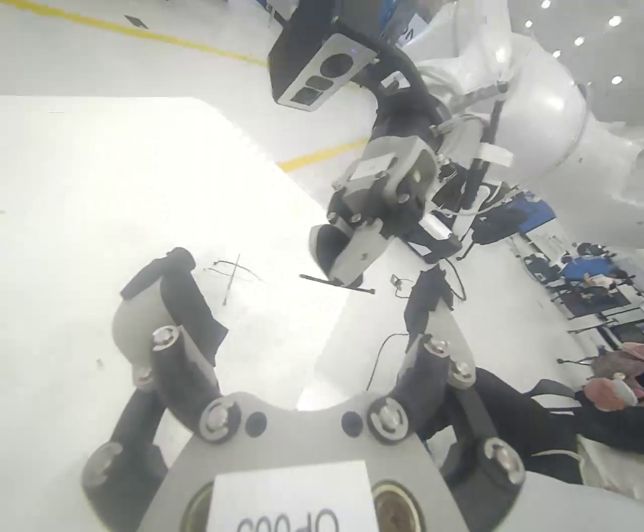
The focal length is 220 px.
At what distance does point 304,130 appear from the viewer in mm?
2443

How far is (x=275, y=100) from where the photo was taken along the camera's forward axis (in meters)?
0.15

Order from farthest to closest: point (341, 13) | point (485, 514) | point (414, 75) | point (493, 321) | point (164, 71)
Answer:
point (493, 321), point (164, 71), point (414, 75), point (341, 13), point (485, 514)

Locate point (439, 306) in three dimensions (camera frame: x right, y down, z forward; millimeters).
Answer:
(55, 18, 95)

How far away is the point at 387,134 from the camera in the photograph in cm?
18.5

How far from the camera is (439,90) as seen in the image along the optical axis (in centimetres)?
17.7

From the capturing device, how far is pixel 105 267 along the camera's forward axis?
0.27m

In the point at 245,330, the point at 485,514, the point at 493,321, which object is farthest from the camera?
the point at 493,321

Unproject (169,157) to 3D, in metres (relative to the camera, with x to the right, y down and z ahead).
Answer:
(-0.258, -0.196, 0.413)

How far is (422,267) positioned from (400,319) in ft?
2.83

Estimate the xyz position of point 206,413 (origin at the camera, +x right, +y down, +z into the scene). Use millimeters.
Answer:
(-27, 39, 58)

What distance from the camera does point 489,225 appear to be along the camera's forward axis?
2875 mm

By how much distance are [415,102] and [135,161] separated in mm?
421

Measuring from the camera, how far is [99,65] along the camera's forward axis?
1338mm

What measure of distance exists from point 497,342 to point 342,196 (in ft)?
9.27

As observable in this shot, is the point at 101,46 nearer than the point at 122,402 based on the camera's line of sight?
No

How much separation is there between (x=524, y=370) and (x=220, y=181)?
3.10 m

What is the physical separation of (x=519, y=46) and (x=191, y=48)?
2.80 metres

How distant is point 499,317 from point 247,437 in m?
3.36

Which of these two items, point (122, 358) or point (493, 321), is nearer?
point (122, 358)

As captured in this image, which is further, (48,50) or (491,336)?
(491,336)

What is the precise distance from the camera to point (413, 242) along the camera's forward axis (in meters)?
2.23

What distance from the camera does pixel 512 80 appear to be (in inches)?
7.99
